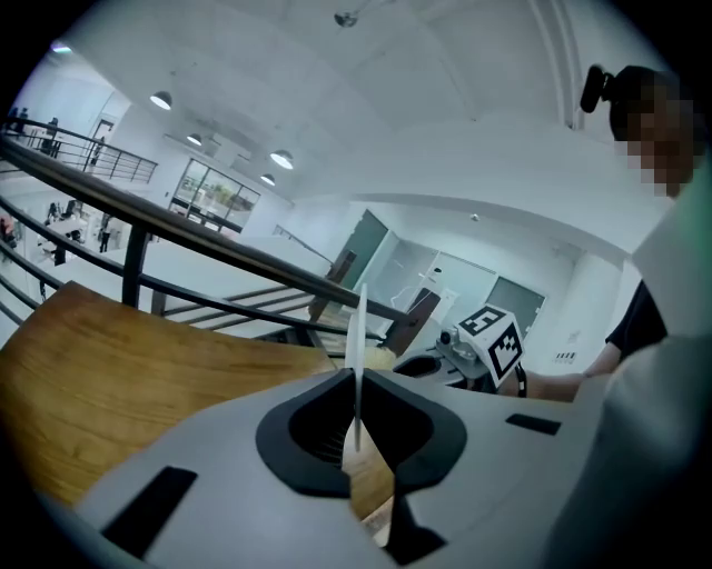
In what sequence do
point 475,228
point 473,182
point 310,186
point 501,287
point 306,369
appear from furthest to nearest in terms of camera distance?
point 310,186
point 475,228
point 501,287
point 473,182
point 306,369

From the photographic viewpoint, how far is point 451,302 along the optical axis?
2929mm

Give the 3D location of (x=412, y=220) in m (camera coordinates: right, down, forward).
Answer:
(1.458, -1.639, 3.985)

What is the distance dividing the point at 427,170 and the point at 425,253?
7.253 ft

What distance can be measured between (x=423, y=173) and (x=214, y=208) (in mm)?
6676

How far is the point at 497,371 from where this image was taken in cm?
15.3

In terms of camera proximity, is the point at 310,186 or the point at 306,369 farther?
the point at 310,186

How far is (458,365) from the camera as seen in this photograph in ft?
0.603

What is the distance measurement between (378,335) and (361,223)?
116.22 inches

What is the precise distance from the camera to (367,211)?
11.567 feet

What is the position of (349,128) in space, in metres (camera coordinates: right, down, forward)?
(-0.090, -3.166, 2.667)

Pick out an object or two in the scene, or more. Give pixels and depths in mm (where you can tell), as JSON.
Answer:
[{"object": "black railing", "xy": [200, 247], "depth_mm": 385}, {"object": "wooden counter", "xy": [122, 378]}, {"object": "white plate", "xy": [358, 329]}]

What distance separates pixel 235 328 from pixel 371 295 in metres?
3.073

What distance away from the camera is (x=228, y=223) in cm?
514.5

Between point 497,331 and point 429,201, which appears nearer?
point 497,331

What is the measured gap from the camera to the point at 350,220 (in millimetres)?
3414

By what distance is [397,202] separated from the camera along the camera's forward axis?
215.5 centimetres

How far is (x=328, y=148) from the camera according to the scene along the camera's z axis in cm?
345.4
